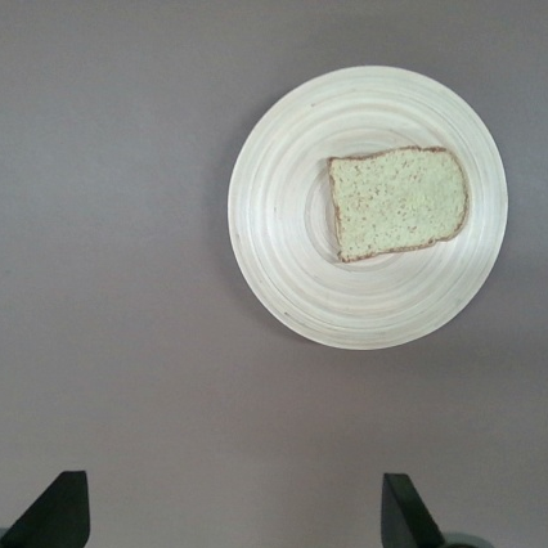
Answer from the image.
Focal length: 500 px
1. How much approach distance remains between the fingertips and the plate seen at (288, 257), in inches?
~16.3 in
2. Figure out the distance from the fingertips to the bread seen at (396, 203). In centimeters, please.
~44.6 cm
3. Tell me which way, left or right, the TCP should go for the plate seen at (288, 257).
right
